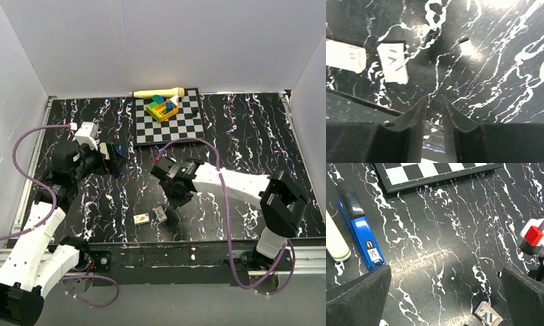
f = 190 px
Prompt: Pixel (510, 239) or the cream-white rounded bar at pixel (326, 229): which one is farther away from the camera?
Response: pixel (510, 239)

Prompt: If you stretched a string from the cream-white rounded bar at pixel (326, 229) straight to pixel (386, 260), how long would it be? (Unit: centimeters) No need to be exact.
Response: 11

Prompt: What's the distance from my viewpoint to pixel (531, 309)? (Unit: centimeters) No need to be exact.
Response: 9

Prompt: Estimate the camera's range to pixel (535, 214). (Unit: centimeters) No need to be exact.
Response: 50

Prompt: For this image, determine the depth of the black white-veined marble-pattern tabletop at pixel (457, 240). (Unit: centimeters) No need to be exact.
Response: 41

Prompt: So how far away from us is pixel (520, 216) in this picture? (Unit: centimeters) No need to be exact.
Response: 49

